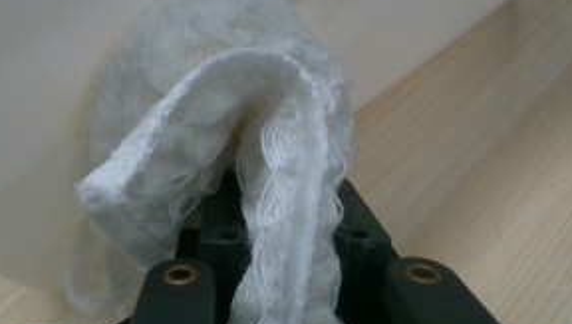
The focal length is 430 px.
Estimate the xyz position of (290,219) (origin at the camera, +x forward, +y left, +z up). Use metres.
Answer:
(0.072, -0.001, -0.010)

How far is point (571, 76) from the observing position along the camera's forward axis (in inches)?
7.10

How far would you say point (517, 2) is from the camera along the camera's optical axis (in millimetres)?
206

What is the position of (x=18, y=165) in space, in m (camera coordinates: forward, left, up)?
(0.076, 0.051, -0.001)

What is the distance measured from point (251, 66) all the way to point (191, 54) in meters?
0.012

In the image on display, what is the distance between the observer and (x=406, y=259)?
0.254 ft

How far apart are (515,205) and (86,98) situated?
0.138 meters

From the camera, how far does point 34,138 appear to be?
7.5 cm

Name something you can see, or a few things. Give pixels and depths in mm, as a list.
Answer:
- white knitted cloth (257,136): 80 mm

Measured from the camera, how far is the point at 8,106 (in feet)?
0.227

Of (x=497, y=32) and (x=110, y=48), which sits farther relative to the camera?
(x=497, y=32)

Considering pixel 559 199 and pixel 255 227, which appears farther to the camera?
pixel 559 199

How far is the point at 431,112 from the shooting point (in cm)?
17.5

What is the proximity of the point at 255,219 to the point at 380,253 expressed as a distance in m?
0.023

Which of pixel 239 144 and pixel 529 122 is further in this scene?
pixel 529 122

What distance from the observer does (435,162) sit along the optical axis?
163mm

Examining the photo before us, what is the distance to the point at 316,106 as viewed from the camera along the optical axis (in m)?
0.076
